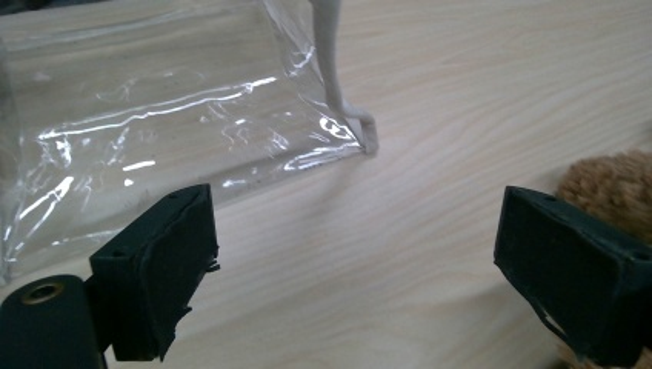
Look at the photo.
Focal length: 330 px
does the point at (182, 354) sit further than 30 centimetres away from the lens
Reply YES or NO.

NO

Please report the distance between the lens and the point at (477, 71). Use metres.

about 0.309 metres

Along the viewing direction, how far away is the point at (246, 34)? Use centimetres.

about 30.8 centimetres

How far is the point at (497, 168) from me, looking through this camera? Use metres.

about 0.257 metres

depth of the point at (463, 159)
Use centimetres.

about 25.8 centimetres

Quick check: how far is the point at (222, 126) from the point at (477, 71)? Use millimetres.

about 235 millimetres

